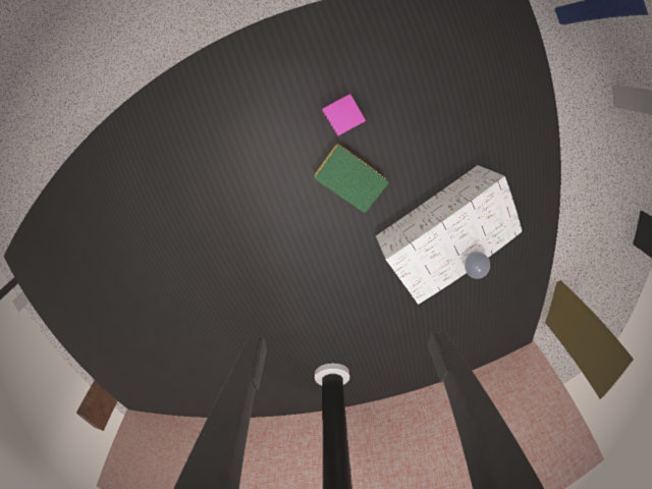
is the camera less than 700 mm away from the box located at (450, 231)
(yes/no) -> Yes.
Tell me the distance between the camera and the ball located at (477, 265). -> 335 mm.
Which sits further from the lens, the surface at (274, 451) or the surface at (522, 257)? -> The surface at (274, 451).
